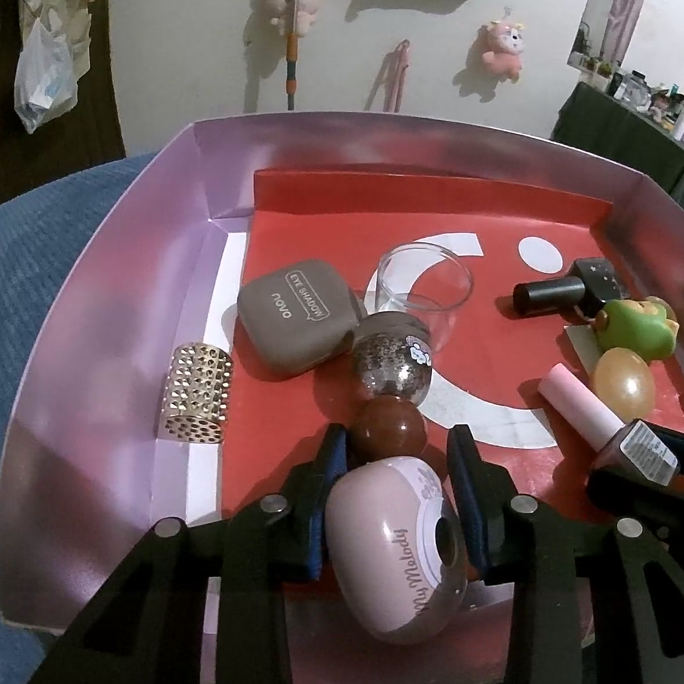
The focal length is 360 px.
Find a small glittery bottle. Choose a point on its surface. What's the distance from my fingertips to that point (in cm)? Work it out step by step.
Where the fingertips would meet: at (395, 439), depth ≈ 13.1 cm
Small glittery bottle: at (391, 352), depth ≈ 12.3 cm
Ahead = object depth − fingertip depth = 12.3 − 13.1 = -0.8 cm
Right of the fingertips ≈ -0.1 cm
Down from the fingertips ≈ -3.2 cm
Distance = √(ahead² + right² + down²) = √((-0.8)² + (-0.1)² + (-3.2)²) = 3.3 cm
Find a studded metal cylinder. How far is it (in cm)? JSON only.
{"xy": [194, 407], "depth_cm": 10.7}
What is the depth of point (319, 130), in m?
0.167
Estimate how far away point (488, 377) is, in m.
0.157
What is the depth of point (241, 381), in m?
0.136
